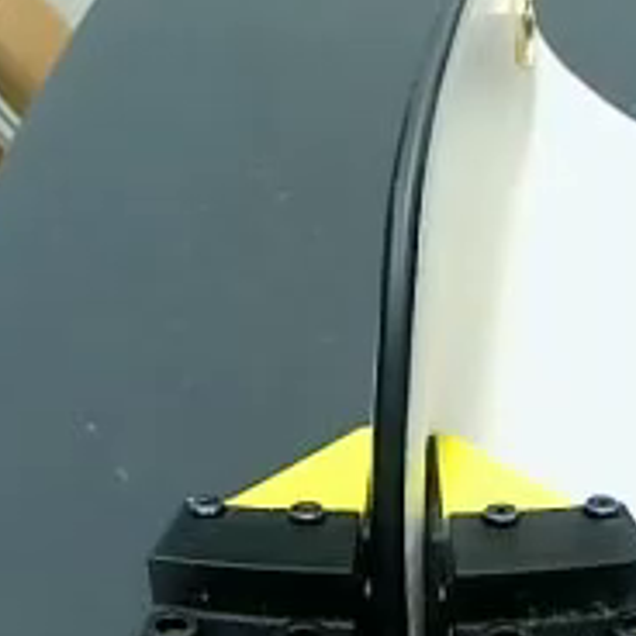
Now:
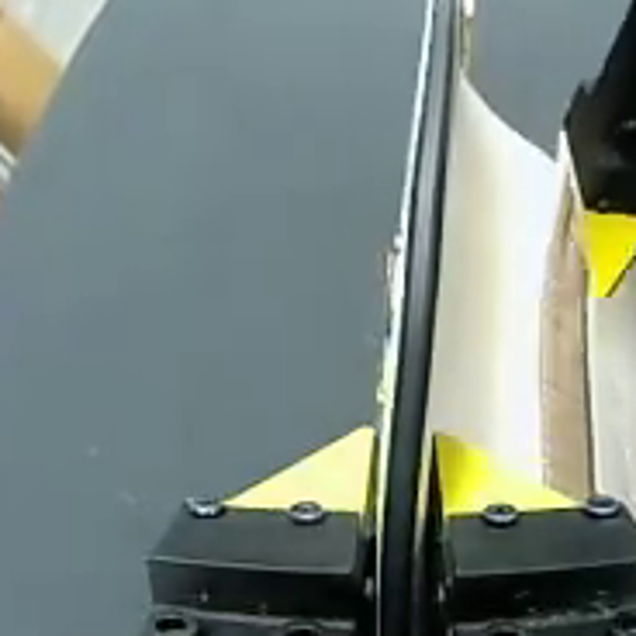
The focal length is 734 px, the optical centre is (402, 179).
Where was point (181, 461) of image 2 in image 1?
[181, 446]
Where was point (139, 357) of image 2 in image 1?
[142, 330]
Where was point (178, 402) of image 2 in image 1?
[180, 379]
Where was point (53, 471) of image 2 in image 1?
[47, 443]
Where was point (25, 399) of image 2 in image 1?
[21, 366]
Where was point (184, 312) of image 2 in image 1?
[191, 287]
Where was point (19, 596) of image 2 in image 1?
[7, 569]
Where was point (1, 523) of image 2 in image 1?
out of view
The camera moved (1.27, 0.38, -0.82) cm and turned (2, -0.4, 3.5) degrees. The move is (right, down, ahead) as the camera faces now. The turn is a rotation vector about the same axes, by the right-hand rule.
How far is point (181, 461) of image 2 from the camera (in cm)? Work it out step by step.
In image 1: (181, 446)
Lens distortion: too large to triangulate
Estimated depth ≈ 31.7 cm
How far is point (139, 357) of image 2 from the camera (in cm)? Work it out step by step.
In image 1: (142, 330)
Lens distortion: too large to triangulate
Estimated depth ≈ 36.0 cm
